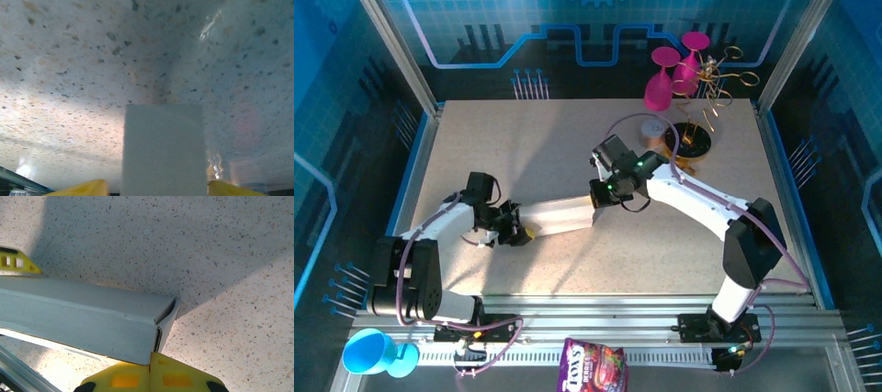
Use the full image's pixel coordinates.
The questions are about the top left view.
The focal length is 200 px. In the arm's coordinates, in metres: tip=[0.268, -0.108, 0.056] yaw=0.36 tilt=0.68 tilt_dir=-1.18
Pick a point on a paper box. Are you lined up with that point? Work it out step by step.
Paper box: pixel (163, 169)
Where the gripper would land, going straight down: (154, 99)
Gap right in the image ≈ 0.002 m
Gap up in the image ≈ 0.015 m (measured parallel to the ground, though from here the point appears below the landing spot)
Image right, in the arm's axes = (cos(yaw), sin(yaw)) = (cos(0.36), sin(0.36)) = (0.936, 0.352)
Image up, in the arm's axes = (-sin(yaw), cos(yaw)) = (-0.352, 0.936)
Move = gap right × image right + gap up × image up = 0.002 × (0.936, 0.352) + 0.015 × (-0.352, 0.936) = (-0.003, 0.015) m
New position = tip + move = (0.268, -0.108) + (-0.003, 0.015) = (0.265, -0.093) m
Length of the move = √((-0.003)² + 0.015²) = 0.015 m
Lined up (within 0.02 m)? 0.015 < 0.02, so yes
